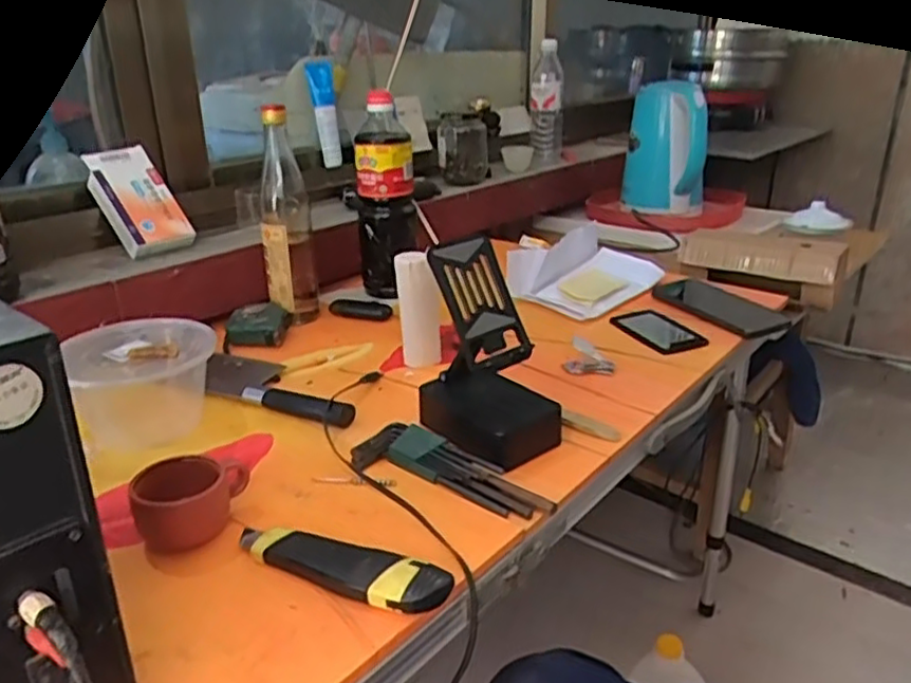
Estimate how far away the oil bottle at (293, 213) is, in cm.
86.3
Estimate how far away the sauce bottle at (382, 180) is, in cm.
95.5
